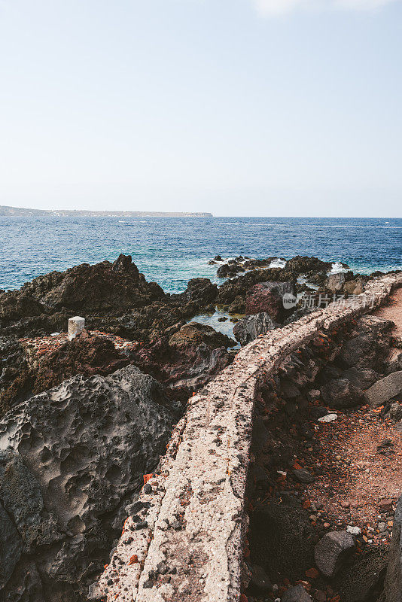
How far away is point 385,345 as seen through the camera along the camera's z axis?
7535 mm

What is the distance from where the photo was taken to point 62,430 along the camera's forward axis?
3.79m

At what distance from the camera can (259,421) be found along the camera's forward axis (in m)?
4.57

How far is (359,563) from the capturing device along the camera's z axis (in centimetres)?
315

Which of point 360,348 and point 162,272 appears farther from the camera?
point 162,272

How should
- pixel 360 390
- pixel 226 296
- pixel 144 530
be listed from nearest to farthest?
1. pixel 144 530
2. pixel 360 390
3. pixel 226 296

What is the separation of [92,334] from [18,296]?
4.87m

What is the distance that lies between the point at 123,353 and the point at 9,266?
26884 millimetres

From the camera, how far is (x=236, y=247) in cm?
4844

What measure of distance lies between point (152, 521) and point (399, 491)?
8.70 ft

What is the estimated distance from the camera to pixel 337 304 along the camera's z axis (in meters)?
9.19

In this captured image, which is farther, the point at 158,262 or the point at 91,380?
the point at 158,262

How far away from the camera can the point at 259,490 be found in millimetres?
3965

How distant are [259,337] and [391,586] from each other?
14.5ft

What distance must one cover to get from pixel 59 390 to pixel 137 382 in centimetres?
87

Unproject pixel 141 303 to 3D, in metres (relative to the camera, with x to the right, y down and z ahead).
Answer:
(-2.57, 0.11, 16.12)

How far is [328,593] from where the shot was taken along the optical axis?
9.96 ft

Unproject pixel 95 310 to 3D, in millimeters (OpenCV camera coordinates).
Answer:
(-4315, 387, 15227)

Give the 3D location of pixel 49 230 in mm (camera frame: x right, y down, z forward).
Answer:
(-32617, -15135, 79688)

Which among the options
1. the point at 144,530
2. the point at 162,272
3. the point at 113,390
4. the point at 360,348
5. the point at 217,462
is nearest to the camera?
the point at 144,530

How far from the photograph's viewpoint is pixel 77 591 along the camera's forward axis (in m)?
3.21

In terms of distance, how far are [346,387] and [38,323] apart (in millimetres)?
10538

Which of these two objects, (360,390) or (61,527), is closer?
(61,527)
